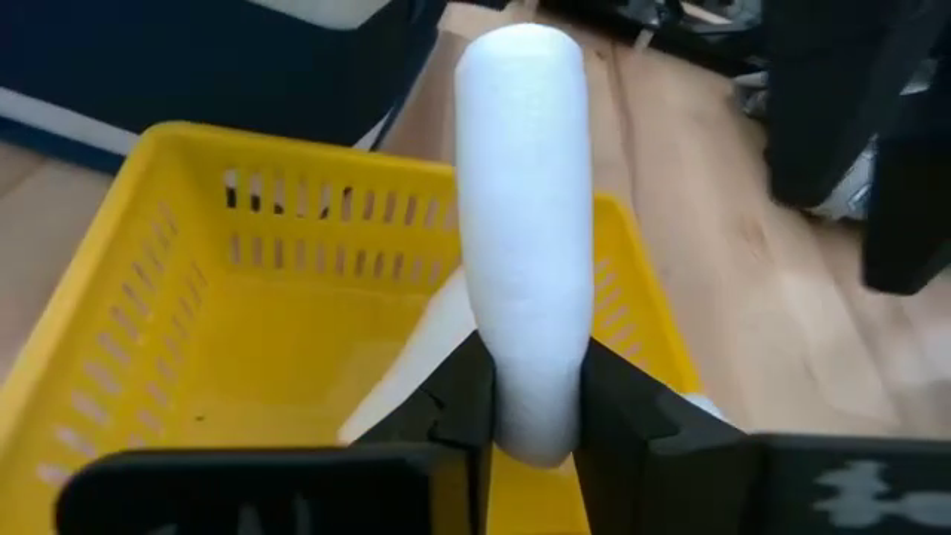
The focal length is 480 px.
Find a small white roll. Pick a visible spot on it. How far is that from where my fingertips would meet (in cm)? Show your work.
Where the fingertips would meet: at (524, 355), depth ≈ 11.0 cm
Small white roll: at (523, 150), depth ≈ 8.4 cm
Forward = object depth - fingertip depth = 8.4 - 11.0 = -2.6 cm
Right of the fingertips ≈ -0.2 cm
Down from the fingertips ≈ -4.0 cm
Straight-line distance = sqrt(forward^2 + right^2 + down^2) = sqrt((-2.6)^2 + (-0.2)^2 + (-4.0)^2) = 4.8 cm
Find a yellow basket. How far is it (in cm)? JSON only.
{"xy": [265, 259], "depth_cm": 16.7}
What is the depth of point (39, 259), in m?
0.160
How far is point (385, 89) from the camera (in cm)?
17.7
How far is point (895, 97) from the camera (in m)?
0.106
